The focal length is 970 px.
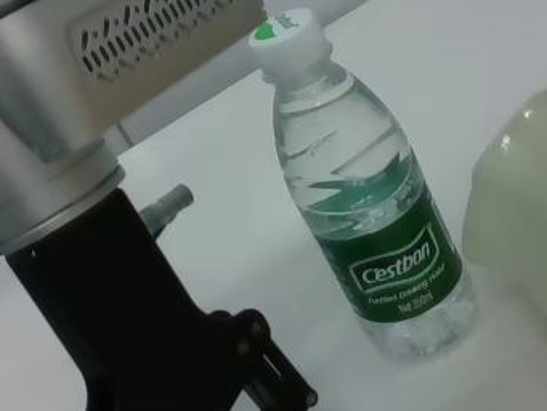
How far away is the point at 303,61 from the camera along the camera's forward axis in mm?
406

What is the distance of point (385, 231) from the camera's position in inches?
16.97

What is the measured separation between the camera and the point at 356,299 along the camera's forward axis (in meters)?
0.46

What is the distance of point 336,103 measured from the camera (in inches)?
16.49

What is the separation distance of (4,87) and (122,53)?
0.126ft

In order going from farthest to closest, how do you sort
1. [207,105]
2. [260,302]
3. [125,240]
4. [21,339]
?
[207,105] → [21,339] → [260,302] → [125,240]

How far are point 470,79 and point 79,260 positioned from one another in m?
0.43

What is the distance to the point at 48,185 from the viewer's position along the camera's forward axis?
0.32 meters

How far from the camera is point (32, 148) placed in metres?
0.31

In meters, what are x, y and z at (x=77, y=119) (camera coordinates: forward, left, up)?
(0.301, 0.060, 0.027)

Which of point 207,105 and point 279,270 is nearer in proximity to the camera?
point 279,270

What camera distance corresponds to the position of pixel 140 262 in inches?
13.28

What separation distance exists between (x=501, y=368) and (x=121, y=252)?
0.676ft

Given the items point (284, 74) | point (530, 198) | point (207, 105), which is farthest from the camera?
point (207, 105)

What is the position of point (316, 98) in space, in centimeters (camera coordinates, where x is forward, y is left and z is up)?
(41.7, -1.9, 4.6)

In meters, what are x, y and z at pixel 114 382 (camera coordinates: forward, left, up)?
(0.333, 0.054, -0.060)

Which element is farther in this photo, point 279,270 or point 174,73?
point 279,270

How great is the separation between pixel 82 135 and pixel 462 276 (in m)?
0.23

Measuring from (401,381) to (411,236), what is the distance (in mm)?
80

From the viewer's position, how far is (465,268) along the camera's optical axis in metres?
0.48

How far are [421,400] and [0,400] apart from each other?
11.49 inches

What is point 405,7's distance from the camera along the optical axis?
843 mm

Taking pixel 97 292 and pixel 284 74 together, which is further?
pixel 284 74
